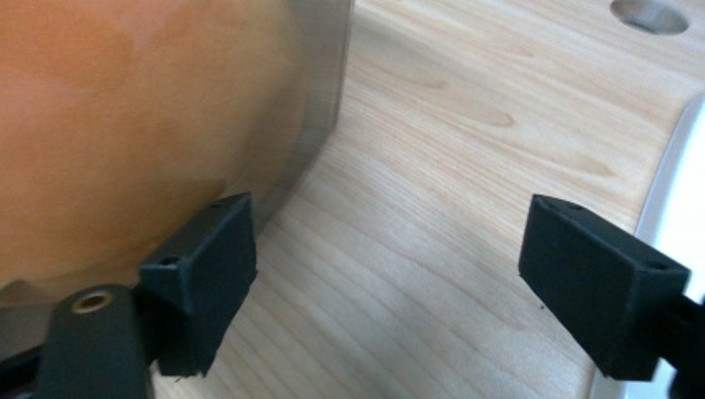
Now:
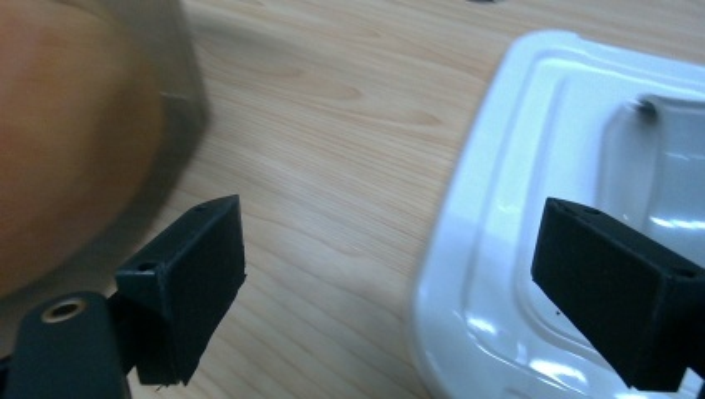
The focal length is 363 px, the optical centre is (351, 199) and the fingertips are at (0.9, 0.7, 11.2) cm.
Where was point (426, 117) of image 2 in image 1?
[596, 165]
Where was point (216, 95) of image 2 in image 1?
[350, 96]
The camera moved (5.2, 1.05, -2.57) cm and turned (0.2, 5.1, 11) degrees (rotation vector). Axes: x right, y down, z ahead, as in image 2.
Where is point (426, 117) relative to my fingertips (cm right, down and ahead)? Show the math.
In image 1: (596, 165)
Lens distortion: small
Without the rotation = (596, 165) rotated by (-0.2, -5.1, -11) degrees = (542, 127)
Parallax in x = 542 − 426 = 116 px
Pixels from centre = 542 − 351 = 191 px
Depth = (focal length × move right − pixels from centre × move ahead) / parallax = (363 × 5.2 − 191 × (-2.57)) / 116 = (1887.6 − (-490.87)) / 116 = 2378.47 / 116 = 20.5 cm
Right of the camera = (x − centre x) × depth / focal length = (426 − 351) × 20.5 / 363 = 4.2 cm
Down from the camera = (y − centre y) × depth / focal length = (117 − 199) × 20.5 / 363 = -4.6 cm
Offset = (right, down, depth) − fingertips = (4.2, -4.6, 20.5) − (0.9, 0.7, 11.2) = (3.3, -5.3, 9.3) cm
Is that point where the fingertips would close? no
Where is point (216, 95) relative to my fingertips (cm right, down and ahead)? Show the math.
In image 1: (350, 96)
Lens distortion: small
Without the rotation = (350, 96) rotated by (-0.2, -5.1, -11) degrees = (298, 102)
Parallax in x = 298 − 216 = 82 px
Pixels from centre = 298 − 351 = -53 px
Depth = (focal length × move right − pixels from centre × move ahead) / parallax = (363 × 5.2 − (-53) × (-2.57)) / 82 = (1887.6 − 136.21) / 82 = 1751.39 / 82 = 21.4 cm
Right of the camera = (x − centre x) × depth / focal length = (216 − 351) × 21.4 / 363 = -8.0 cm
Down from the camera = (y − centre y) × depth / focal length = (95 − 199) × 21.4 / 363 = -6.1 cm
Offset = (right, down, depth) − fingertips = (-8.0, -6.1, 21.4) − (0.9, 0.7, 11.2) = (-8.9, -6.8, 10.2) cm
Is that point where the fingertips would close? no
